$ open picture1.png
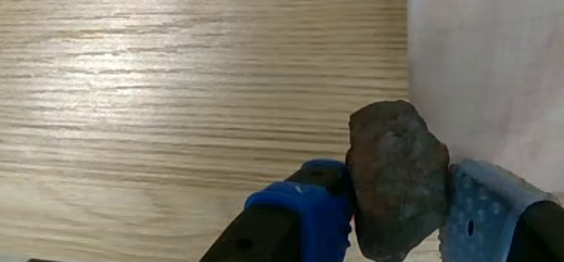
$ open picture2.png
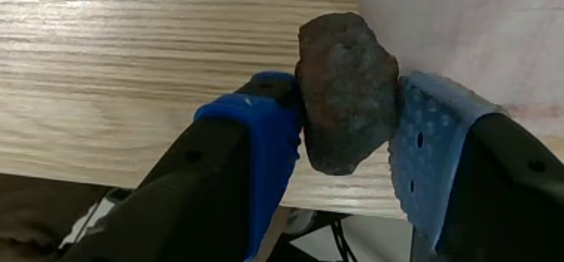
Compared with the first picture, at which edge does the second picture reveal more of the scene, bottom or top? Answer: Bottom
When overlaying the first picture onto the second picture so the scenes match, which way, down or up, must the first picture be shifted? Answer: Up
